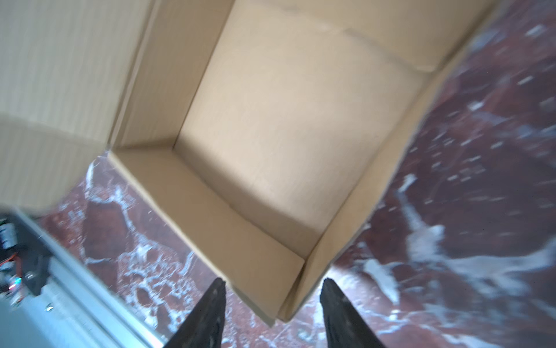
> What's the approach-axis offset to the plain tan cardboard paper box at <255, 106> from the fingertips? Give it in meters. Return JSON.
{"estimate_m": 0.10}
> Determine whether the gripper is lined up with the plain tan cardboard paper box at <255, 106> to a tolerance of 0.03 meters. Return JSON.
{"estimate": false}
